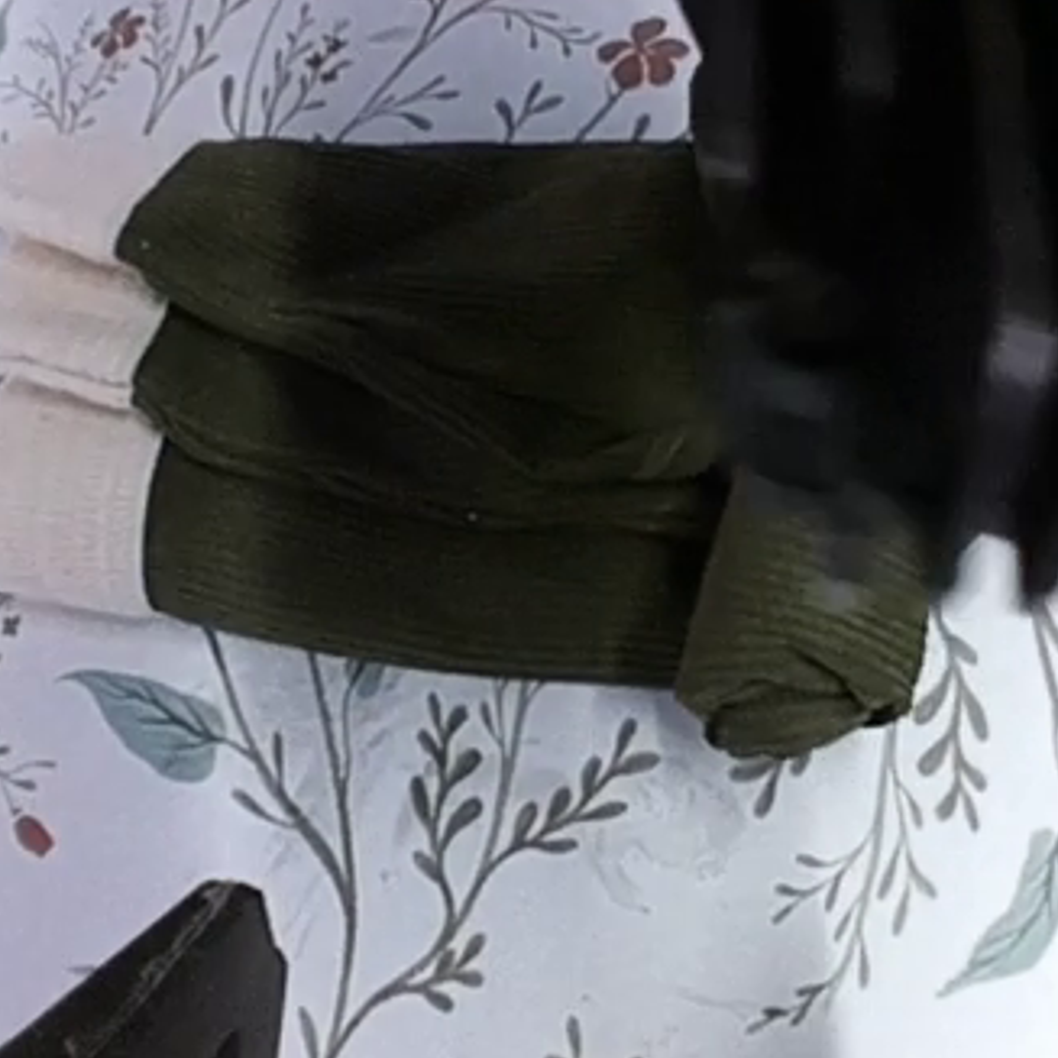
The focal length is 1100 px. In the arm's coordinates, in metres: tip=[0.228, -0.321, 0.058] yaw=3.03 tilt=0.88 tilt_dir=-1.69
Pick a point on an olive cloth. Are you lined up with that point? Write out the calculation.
Olive cloth: pixel (383, 393)
Where the gripper would land, going straight down: (689, 924)
Offset right in the picture ≈ -0.045 m
Offset up in the picture ≈ 0.074 m
Picture right, in the arm's axes = (cos(yaw), sin(yaw)) = (cos(3.03), sin(3.03)) = (-0.994, 0.111)
Picture up, in the arm's axes = (-sin(yaw), cos(yaw)) = (-0.111, -0.994)
Move = offset right × picture right + offset up × picture up = -0.045 × (-0.994, 0.111) + 0.074 × (-0.111, -0.994) = (0.037, -0.079) m
Target = tip + move = (0.228, -0.321) + (0.037, -0.079) = (0.265, -0.400) m
Distance to move = √(0.037² + (-0.079)²) = 0.087 m
Lined up (within 0.02 m)? 0.087 ≥ 0.02, so no
